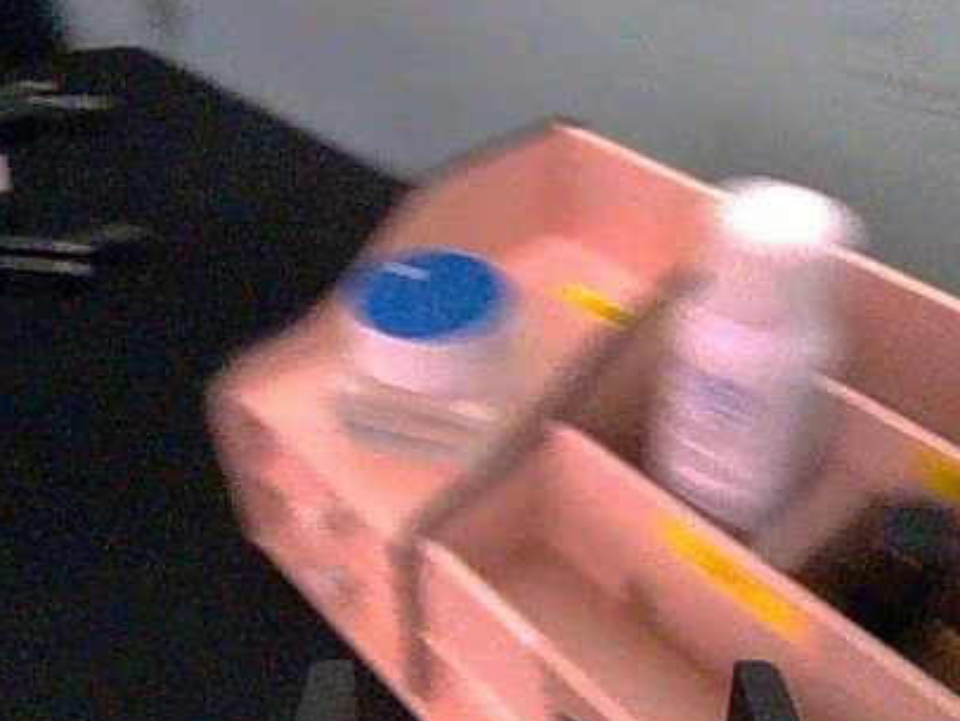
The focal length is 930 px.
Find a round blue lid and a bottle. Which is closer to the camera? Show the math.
Round blue lid: pixel (424, 294), depth: about 30.4 cm
Bottle: pixel (734, 431), depth: about 26.5 cm
Depths: 26.5 < 30.4
Closer to the camera: bottle
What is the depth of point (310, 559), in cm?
38.6
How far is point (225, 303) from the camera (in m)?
0.543
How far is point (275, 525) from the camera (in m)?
0.397
